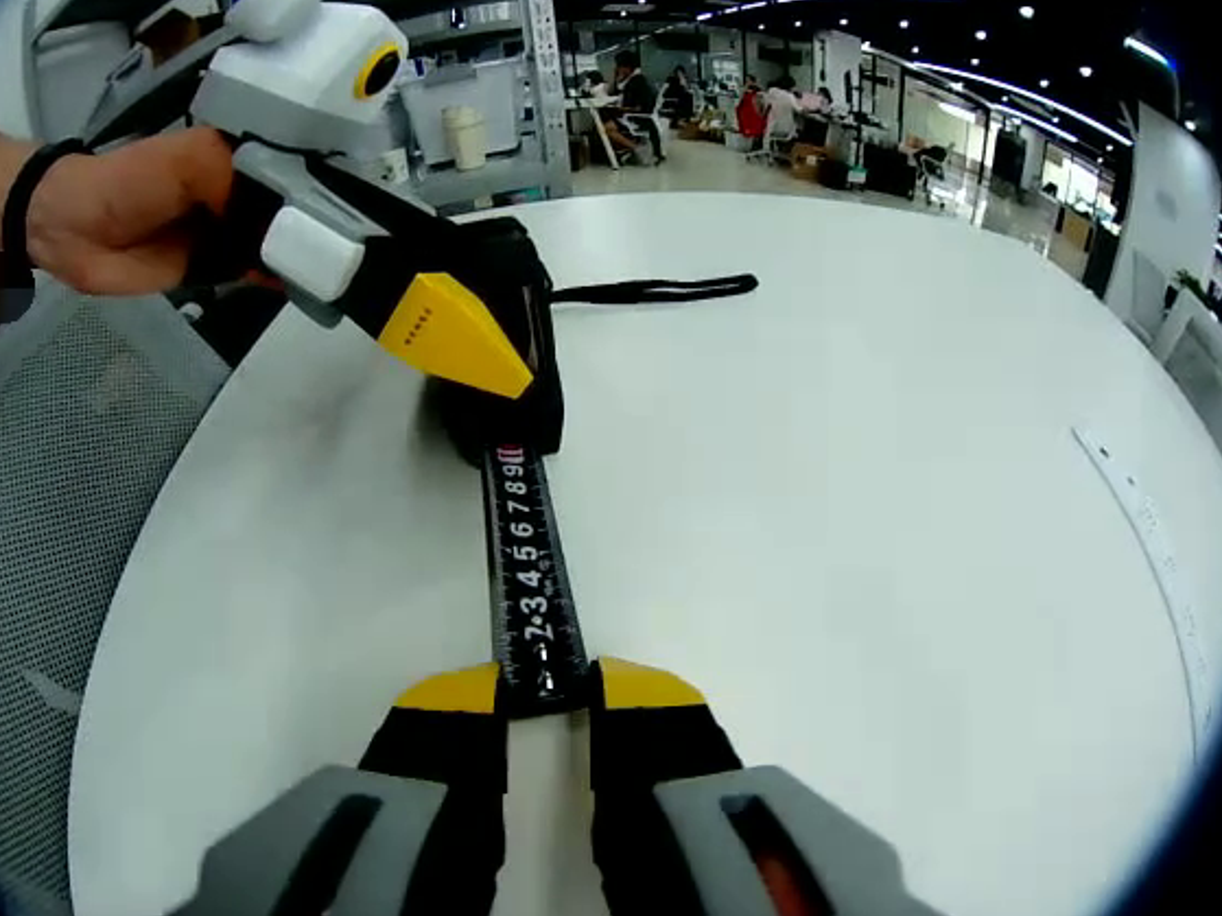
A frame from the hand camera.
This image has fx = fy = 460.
1. For my lab report, what is the width of the tape measure seen at 538,646?
0.023 m
